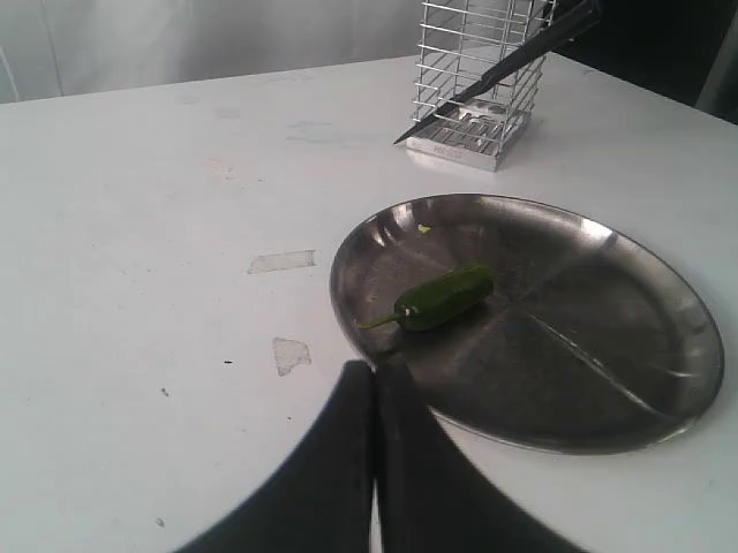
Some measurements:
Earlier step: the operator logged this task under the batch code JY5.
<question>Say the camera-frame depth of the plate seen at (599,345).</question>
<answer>0.365 metres</answer>
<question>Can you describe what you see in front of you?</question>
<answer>I see a white, somewhat marked surface with a round silver plate on the right, and a green pepper lies on the plate. Behind it is a wire basket with a long dark object beside it. The dark fingers of my gripper are at the bottom of the view.</answer>
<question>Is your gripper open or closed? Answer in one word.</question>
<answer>Closed</answer>
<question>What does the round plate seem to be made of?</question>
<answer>It seems to be made of shiny metal.</answer>
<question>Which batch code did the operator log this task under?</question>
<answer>The operator logged it under batch code JY5.</answer>
